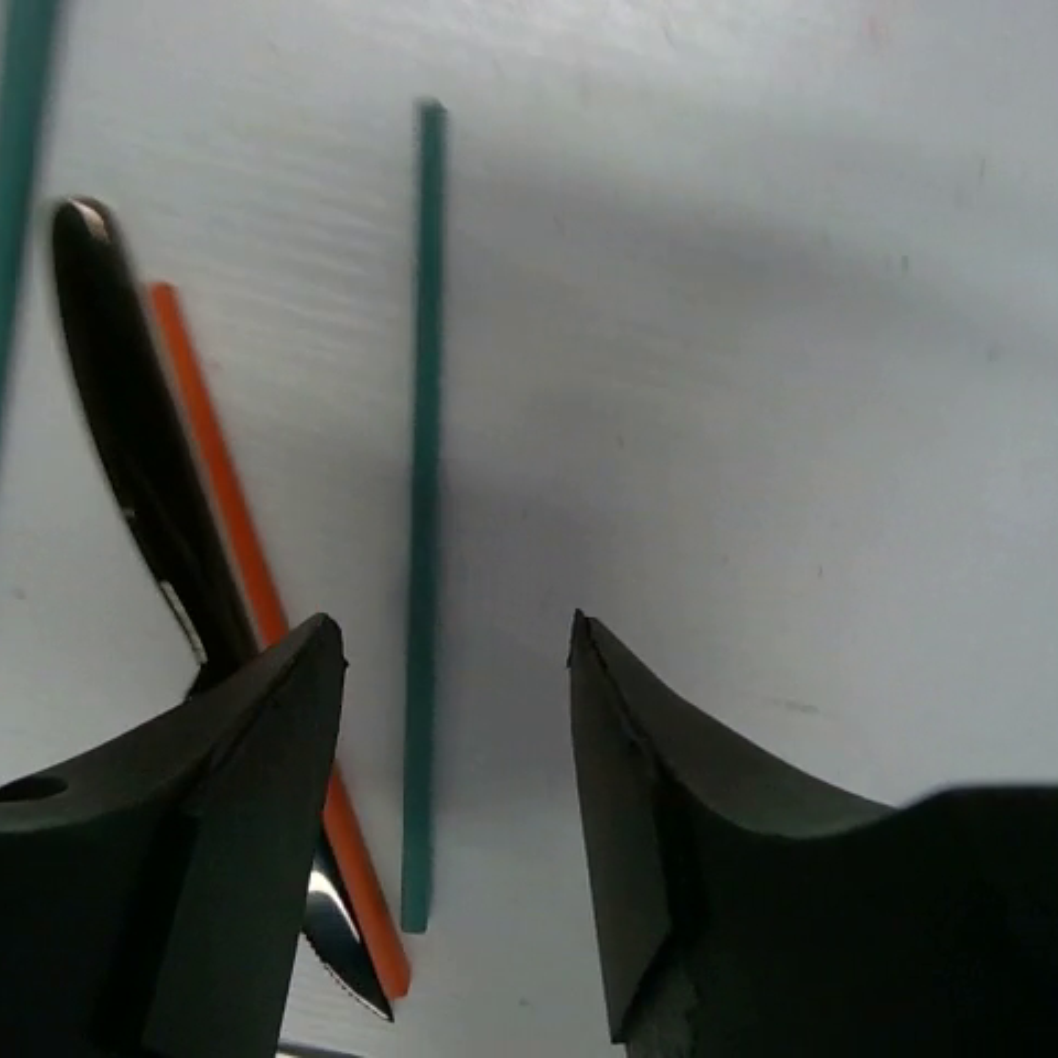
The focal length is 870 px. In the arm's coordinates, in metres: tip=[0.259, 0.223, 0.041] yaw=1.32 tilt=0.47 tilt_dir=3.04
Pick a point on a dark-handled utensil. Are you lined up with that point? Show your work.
Dark-handled utensil: pixel (135, 428)
Going straight down, the gripper lands at: (472, 565)
Error right in the image ~ -0.064 m
Error up in the image ~ 0.028 m
Image right, in the arm's axes = (cos(yaw), sin(yaw)) = (cos(1.32), sin(1.32)) = (0.248, 0.969)
Image up, in the arm's axes = (-sin(yaw), cos(yaw)) = (-0.969, 0.248)
Move = error right * image right + error up * image up = -0.064 * (0.248, 0.969) + 0.028 * (-0.969, 0.248) = (-0.043, -0.055) m
New position = tip + move = (0.259, 0.223) + (-0.043, -0.055) = (0.216, 0.168) m
Distance to move = sqrt((-0.043)**2 + (-0.055)**2) = 0.070 m
Lined up (within 0.02 m)? 0.070 >= 0.02, so no
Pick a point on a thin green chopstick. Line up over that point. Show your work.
Thin green chopstick: pixel (419, 662)
Going straight down, the gripper lands at: (472, 565)
Error right in the image ~ -0.011 m
Error up in the image ~ -0.025 m
Image right, in the arm's axes = (cos(yaw), sin(yaw)) = (cos(1.32), sin(1.32)) = (0.248, 0.969)
Image up, in the arm's axes = (-sin(yaw), cos(yaw)) = (-0.969, 0.248)
Move = error right * image right + error up * image up = -0.011 * (0.248, 0.969) + (-0.025) * (-0.969, 0.248) = (0.021, -0.017) m
New position = tip + move = (0.259, 0.223) + (0.021, -0.017) = (0.280, 0.206) m
Distance to move = sqrt(0.021**2 + (-0.017)**2) = 0.027 m
Lined up before moving (within 0.02 m)? 0.027 >= 0.02, so no
